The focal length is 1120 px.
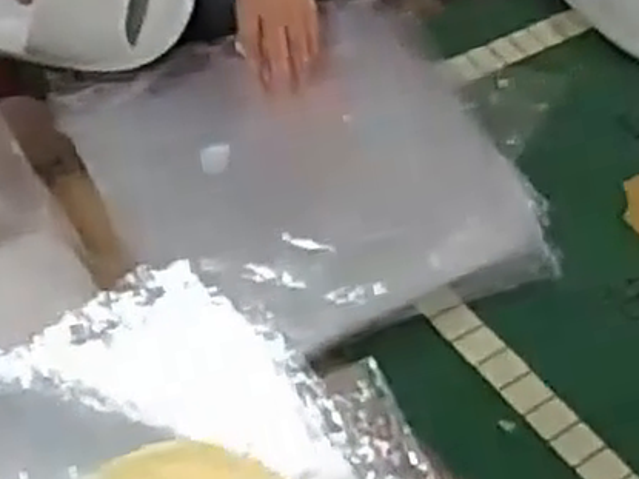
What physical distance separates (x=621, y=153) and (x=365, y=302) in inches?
16.06

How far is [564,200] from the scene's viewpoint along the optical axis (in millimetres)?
1106

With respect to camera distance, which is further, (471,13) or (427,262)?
(471,13)

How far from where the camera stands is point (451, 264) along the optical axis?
3.319ft

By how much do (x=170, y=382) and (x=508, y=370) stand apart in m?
0.438

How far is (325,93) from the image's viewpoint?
117.1 cm

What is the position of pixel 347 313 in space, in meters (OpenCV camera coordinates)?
(0.024, 0.062, 0.938)

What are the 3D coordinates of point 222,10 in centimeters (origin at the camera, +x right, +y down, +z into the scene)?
(-10.5, -25.2, 126.2)

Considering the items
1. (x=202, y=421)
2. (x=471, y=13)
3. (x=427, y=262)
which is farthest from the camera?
(x=471, y=13)

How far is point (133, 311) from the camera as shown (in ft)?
2.140

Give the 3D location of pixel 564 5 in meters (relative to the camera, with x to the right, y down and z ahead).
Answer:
(0.302, -0.288, 1.371)

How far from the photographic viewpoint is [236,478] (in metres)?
0.576

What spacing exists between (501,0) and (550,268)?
16.01 inches

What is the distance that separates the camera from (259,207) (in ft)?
3.561

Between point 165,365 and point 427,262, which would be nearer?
point 165,365

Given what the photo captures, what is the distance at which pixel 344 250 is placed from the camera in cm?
99.3

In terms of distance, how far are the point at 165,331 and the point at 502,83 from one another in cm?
54.3

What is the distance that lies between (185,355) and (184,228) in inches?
16.66

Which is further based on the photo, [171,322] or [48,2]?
[48,2]

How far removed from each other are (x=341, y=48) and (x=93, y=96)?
262 mm

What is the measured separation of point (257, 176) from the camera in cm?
110.3

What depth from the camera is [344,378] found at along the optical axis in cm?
63.1

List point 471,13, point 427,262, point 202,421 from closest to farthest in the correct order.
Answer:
point 202,421
point 427,262
point 471,13
